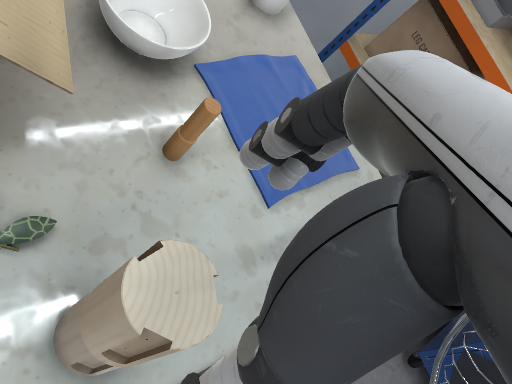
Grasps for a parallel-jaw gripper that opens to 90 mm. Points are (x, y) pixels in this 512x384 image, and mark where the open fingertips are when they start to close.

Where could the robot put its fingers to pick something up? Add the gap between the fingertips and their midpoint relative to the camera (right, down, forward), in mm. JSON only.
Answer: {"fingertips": [[184, 108], [213, 134]], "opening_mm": 43, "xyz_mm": [-64, -79, 496]}

